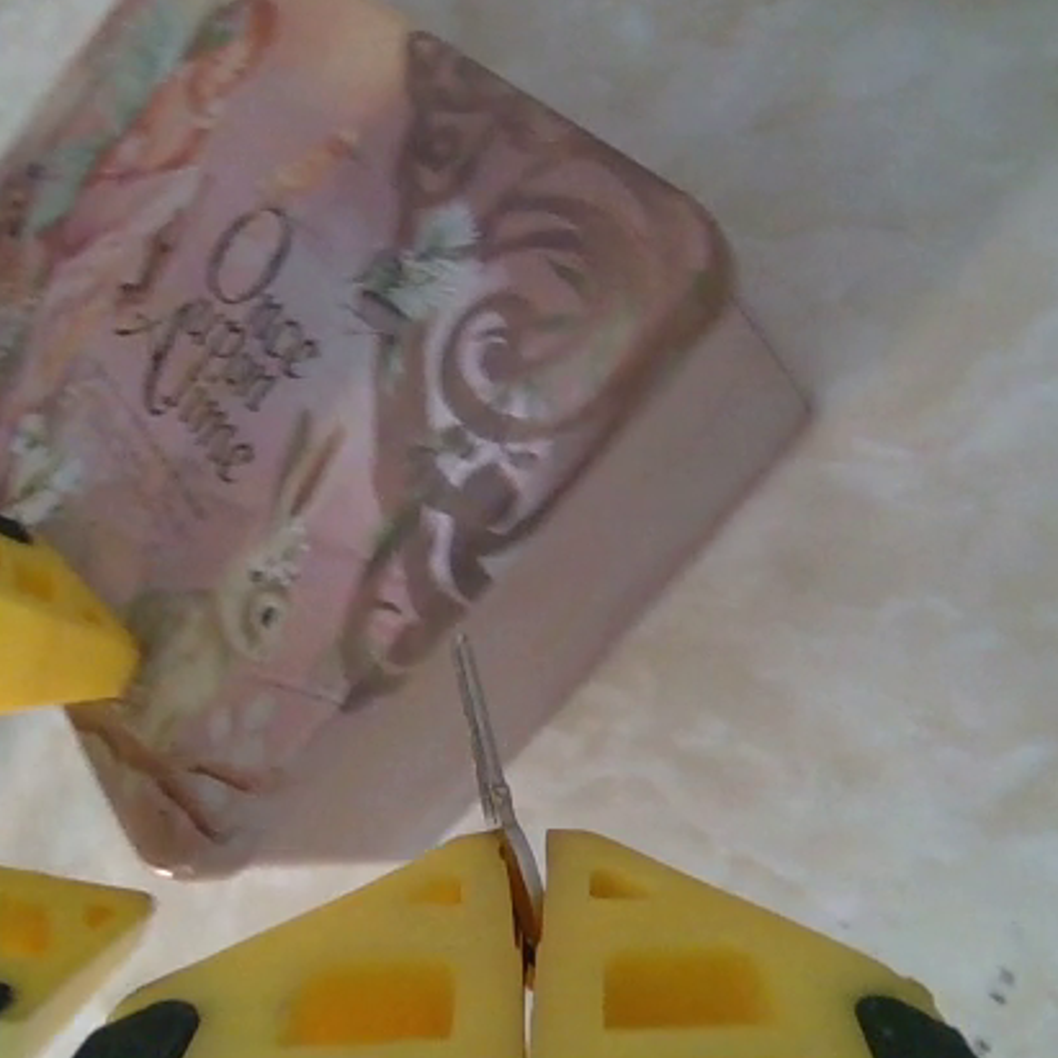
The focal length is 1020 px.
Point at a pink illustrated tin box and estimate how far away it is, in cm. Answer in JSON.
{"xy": [343, 356], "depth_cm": 22.6}
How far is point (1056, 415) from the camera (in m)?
0.228
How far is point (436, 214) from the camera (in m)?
0.223
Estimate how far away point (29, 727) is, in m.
0.375
